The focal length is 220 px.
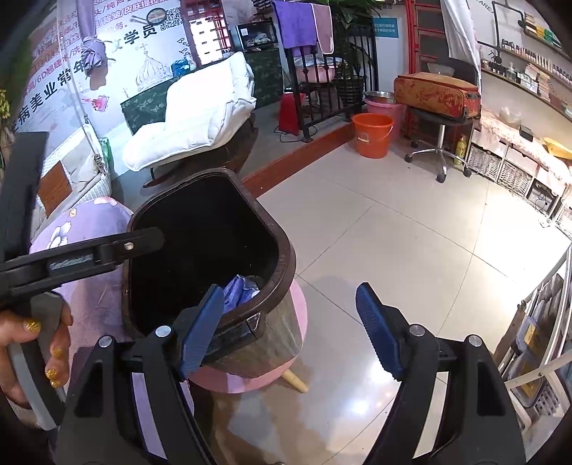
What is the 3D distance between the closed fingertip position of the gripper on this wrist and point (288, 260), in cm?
7.6

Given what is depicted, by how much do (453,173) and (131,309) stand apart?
5.506 feet

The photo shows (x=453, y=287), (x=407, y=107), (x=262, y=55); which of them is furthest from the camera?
(x=262, y=55)

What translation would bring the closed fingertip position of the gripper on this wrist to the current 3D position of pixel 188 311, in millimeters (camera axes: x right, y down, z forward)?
(-45, -1, -44)

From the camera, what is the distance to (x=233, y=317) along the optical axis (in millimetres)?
173

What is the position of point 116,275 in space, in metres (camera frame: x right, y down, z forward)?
(-0.229, 0.058, 0.219)

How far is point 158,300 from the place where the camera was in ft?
0.988

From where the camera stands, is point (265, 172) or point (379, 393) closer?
point (379, 393)

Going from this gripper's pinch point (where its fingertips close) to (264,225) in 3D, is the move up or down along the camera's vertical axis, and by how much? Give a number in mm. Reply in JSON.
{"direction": "up", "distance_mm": 43}

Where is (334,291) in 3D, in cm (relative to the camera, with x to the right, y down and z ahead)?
(17.0, 22.9, 80.5)

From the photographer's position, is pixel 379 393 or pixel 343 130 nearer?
pixel 379 393

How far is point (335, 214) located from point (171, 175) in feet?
3.794

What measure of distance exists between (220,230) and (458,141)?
1.631 meters

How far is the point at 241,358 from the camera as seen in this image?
0.853ft

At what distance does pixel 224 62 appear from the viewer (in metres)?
1.345

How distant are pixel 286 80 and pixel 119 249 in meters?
2.933

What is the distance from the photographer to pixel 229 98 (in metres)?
1.396

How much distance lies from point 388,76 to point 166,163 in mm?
1935

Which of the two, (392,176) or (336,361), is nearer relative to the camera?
(336,361)

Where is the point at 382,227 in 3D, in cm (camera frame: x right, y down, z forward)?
(43.3, -2.0, 97.3)

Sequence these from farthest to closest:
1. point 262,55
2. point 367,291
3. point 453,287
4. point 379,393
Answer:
point 262,55 > point 453,287 > point 379,393 > point 367,291

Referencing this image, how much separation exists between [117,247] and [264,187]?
121.9 centimetres

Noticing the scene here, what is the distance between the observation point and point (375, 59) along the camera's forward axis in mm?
1418

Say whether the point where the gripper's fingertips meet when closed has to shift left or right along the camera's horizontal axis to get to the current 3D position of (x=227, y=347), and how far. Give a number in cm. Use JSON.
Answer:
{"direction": "left", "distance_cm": 5.5}

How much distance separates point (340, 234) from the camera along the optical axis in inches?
38.93

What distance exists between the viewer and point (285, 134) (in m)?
1.565

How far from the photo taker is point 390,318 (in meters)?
0.081
